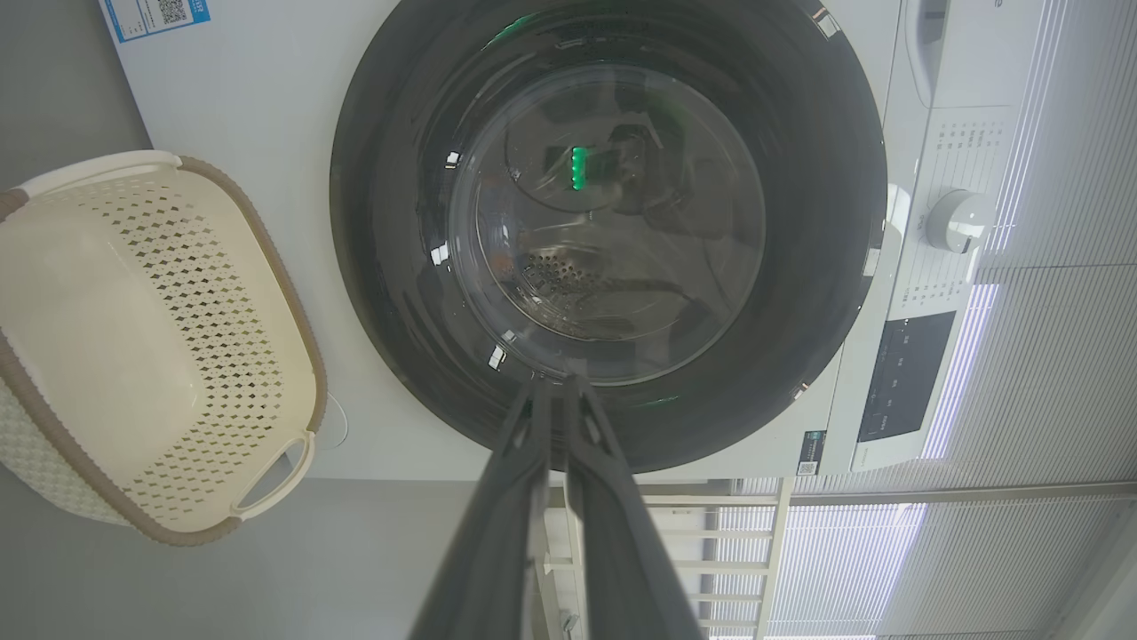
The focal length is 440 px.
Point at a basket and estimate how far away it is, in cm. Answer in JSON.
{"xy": [163, 389], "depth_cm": 43.9}
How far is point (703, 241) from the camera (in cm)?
42.5
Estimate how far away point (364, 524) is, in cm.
77.5
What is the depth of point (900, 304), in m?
0.46
